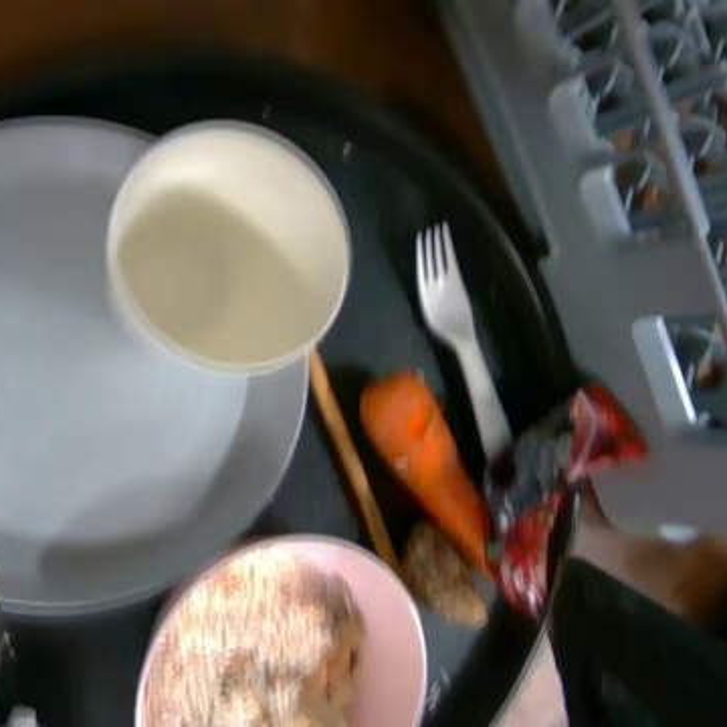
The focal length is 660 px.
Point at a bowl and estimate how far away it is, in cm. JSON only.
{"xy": [227, 219], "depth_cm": 24.2}
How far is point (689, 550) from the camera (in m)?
0.392
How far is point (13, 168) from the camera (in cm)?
25.2
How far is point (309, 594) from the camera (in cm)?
28.8
